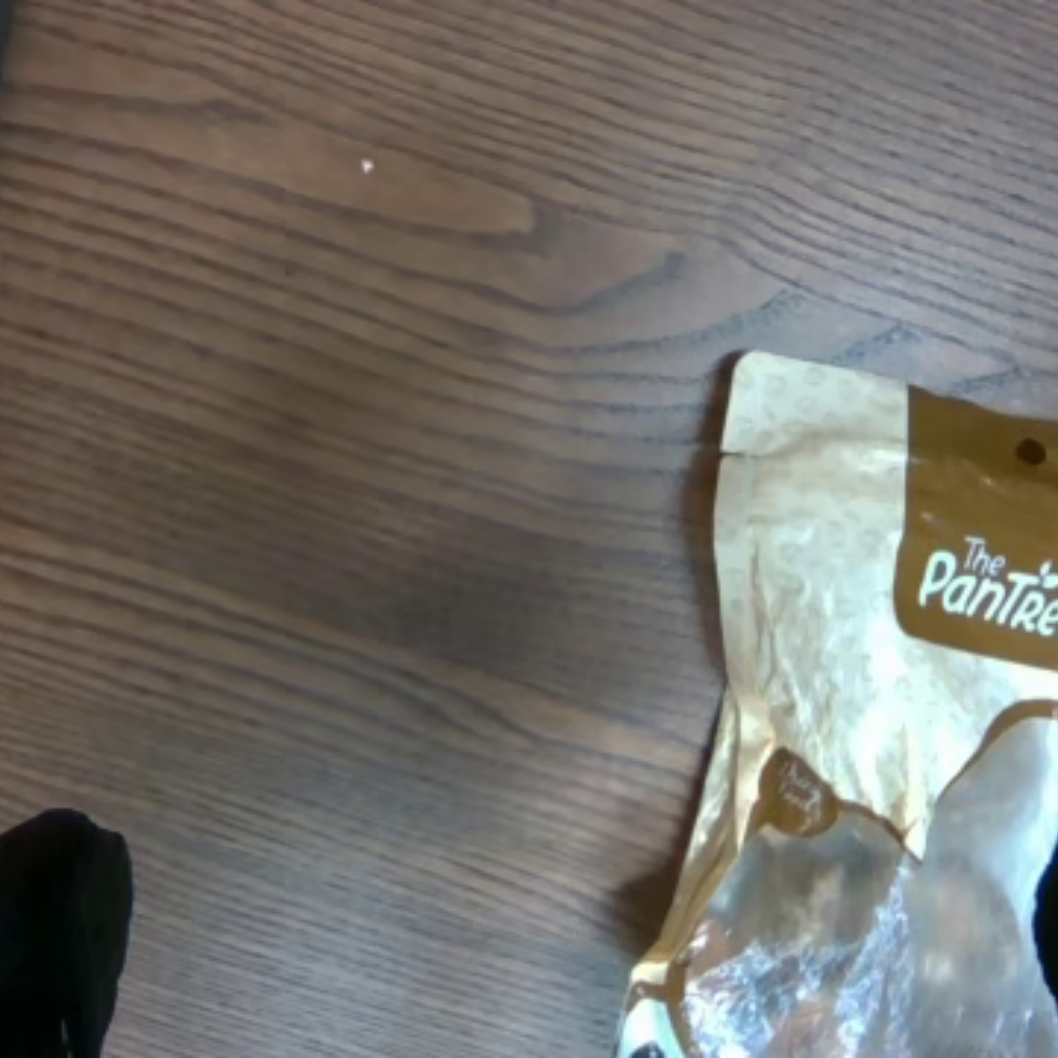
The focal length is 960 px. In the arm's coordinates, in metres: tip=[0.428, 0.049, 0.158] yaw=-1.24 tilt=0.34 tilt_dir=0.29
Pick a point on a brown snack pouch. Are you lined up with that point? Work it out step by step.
Brown snack pouch: at (1000, 571)
Going straight down, the gripper lands at: (560, 586)
Gap right in the picture ≈ 0.105 m
Gap up in the picture ≈ 0.009 m
Picture right, in the arm's axes = (cos(yaw), sin(yaw)) = (cos(-1.24), sin(-1.24)) = (0.325, -0.946)
Picture up, in the arm's axes = (-sin(yaw), cos(yaw)) = (0.946, 0.325)
Move = gap right × picture right + gap up × picture up = 0.105 × (0.325, -0.946) + 0.009 × (0.946, 0.325) = (0.043, -0.096) m
Target = tip + move = (0.428, 0.049) + (0.043, -0.096) = (0.471, -0.047) m
Length of the move = √(0.043² + (-0.096)²) = 0.105 m
Lined up (within 0.02 m)? 0.105 ≥ 0.02, so no
